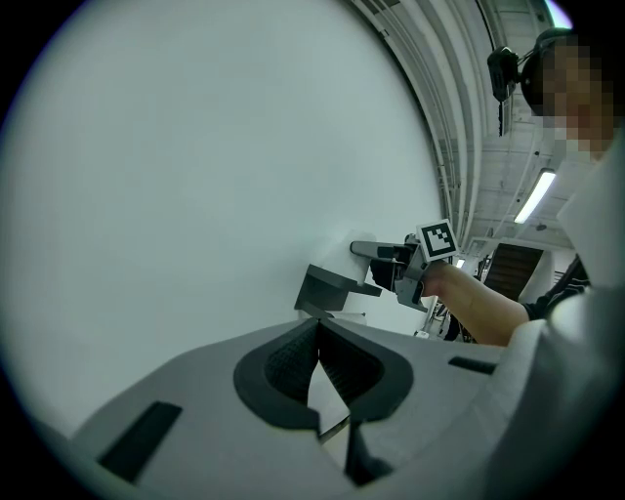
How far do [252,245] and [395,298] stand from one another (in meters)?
0.745

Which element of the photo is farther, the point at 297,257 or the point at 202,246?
the point at 297,257

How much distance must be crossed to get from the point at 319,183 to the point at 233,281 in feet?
0.762

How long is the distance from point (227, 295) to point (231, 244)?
76 mm

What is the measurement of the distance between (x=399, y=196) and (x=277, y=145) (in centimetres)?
54.9

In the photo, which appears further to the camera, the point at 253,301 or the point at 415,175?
the point at 415,175

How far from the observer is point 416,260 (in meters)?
0.218

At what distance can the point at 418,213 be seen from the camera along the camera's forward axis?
31.31 inches

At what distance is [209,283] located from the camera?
0.577 ft

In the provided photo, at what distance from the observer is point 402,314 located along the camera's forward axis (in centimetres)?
87.9

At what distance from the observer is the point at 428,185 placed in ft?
3.222

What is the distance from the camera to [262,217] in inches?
8.41

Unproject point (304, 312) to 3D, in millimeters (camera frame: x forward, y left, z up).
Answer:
(292, 20, -132)

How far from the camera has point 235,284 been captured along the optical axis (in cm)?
20.0

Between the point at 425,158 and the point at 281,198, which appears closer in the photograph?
the point at 281,198

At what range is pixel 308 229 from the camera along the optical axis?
272mm

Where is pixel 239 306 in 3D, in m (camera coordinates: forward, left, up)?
(0.208, 0.115, -0.090)
